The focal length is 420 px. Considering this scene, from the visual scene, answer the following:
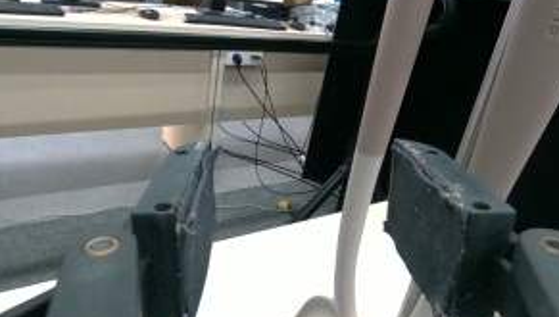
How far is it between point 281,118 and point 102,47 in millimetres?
1108

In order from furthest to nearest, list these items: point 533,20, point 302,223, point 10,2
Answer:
1. point 10,2
2. point 302,223
3. point 533,20

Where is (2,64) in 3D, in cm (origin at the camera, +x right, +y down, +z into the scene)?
(-90.8, -30.9, 132.5)

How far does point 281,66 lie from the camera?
1.859m

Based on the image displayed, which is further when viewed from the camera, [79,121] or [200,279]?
[79,121]

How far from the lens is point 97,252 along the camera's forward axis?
68mm

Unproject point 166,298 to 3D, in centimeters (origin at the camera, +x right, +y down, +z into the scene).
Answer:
(-2.1, 2.6, 7.7)

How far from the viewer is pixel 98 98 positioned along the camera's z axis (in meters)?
1.550

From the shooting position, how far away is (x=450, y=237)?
3.15 inches

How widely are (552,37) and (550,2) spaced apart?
0.037 feet

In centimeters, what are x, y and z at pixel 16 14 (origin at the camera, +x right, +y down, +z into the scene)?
(-85.2, -46.6, 130.2)

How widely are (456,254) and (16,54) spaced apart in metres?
1.590

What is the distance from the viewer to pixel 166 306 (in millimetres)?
78

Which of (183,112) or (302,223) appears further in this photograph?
(183,112)

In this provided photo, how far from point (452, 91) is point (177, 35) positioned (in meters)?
0.937

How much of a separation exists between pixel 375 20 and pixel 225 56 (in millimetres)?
619

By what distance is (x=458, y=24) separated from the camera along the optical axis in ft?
4.534

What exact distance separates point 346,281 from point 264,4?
200.1 centimetres

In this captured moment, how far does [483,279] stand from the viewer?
0.256 ft

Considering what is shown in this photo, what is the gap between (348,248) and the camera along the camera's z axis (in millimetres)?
228

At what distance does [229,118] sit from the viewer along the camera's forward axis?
1.889m

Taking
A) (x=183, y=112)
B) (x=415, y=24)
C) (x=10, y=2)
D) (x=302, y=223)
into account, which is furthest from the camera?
(x=183, y=112)
